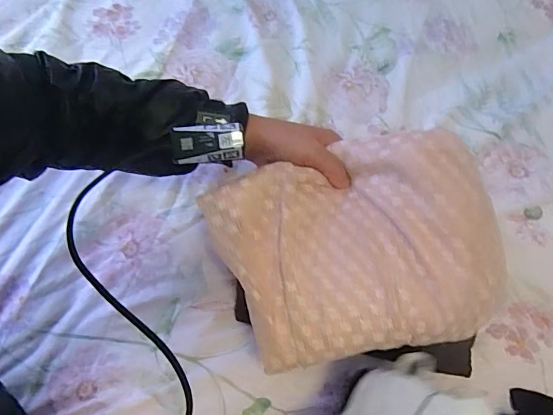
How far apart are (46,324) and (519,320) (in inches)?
22.17

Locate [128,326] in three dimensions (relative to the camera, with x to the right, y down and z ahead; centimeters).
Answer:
(-17.2, 13.8, 47.9)

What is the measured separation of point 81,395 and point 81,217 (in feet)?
0.677

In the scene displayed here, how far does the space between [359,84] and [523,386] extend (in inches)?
17.82

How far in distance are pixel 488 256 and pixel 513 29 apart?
50.5 cm

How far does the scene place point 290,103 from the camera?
61.6 cm

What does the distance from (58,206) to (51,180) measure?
0.043 m

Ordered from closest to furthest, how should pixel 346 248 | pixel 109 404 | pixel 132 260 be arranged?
pixel 346 248
pixel 109 404
pixel 132 260

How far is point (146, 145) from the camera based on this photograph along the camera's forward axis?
1.306 feet

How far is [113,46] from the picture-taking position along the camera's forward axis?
25.18 inches

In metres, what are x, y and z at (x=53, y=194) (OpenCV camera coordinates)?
(-0.286, -0.016, 0.528)

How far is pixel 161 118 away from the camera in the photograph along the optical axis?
0.401m

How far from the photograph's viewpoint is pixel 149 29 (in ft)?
2.129

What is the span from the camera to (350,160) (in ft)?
1.425

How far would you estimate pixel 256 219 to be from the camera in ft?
1.334

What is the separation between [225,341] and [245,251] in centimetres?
14.9

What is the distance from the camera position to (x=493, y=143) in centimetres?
60.4

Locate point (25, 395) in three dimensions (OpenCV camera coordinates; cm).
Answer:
(-27.6, 20.6, 45.3)

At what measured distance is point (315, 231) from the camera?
0.412m

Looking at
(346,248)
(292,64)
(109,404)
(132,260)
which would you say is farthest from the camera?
(292,64)

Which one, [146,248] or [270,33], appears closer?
[146,248]

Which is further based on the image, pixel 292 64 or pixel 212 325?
pixel 292 64
